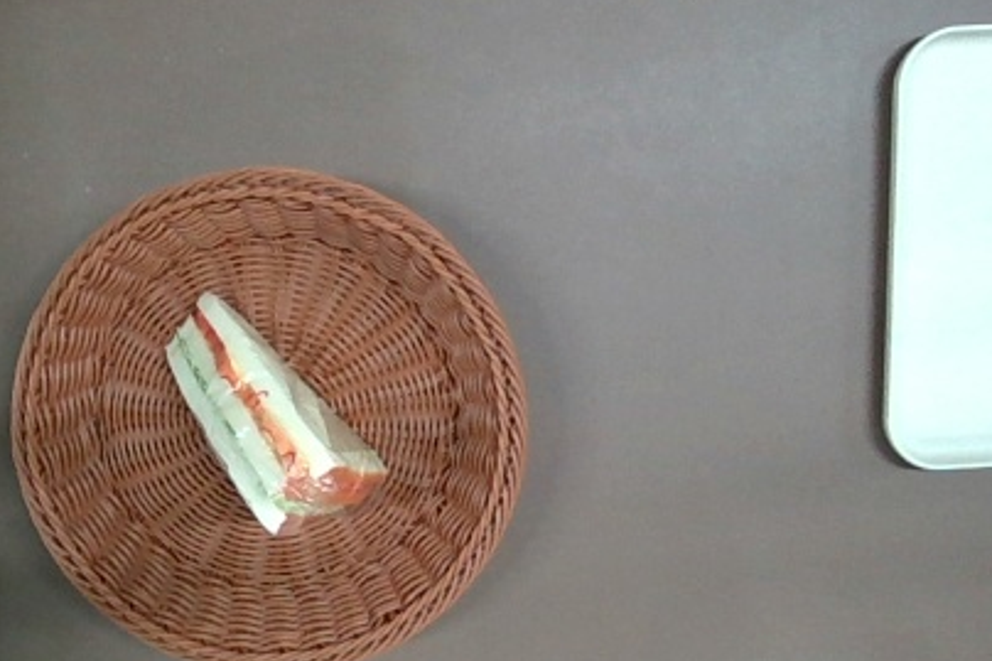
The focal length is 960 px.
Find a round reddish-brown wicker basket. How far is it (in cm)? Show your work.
Position in the image: (340, 273)
Edge pixels: (13, 422), (526, 422)
Size in pixels = 526 − 13 = 513 px
True size ≈ 29.1 cm
Depth = focal length × true size / size in pixels = 960 × 29.1 / 513 = 54.5 cm
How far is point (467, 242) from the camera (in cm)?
57.8
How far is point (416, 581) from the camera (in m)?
0.558
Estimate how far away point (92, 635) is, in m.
0.607
